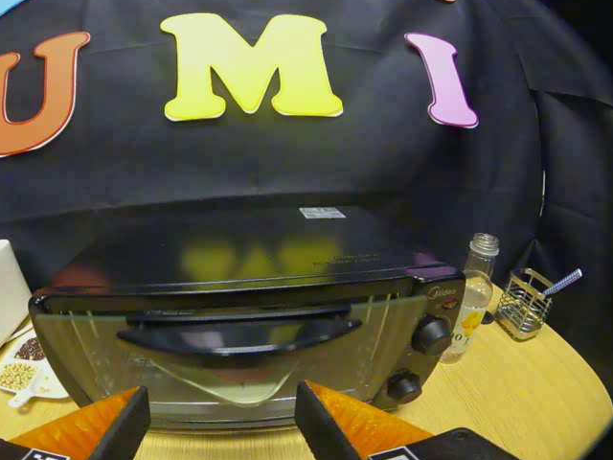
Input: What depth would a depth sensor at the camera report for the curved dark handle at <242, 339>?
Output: Looks like 0.169 metres.
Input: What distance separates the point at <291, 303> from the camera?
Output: 0.185 metres, roughly.
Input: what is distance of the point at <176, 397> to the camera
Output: Around 0.195 metres.
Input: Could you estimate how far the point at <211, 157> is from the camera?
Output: Roughly 0.513 metres.
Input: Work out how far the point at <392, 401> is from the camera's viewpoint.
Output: 0.246 metres from the camera.
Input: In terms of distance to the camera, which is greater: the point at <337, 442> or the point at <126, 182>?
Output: Looks like the point at <126, 182>.
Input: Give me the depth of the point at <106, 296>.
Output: It's about 0.154 metres away.
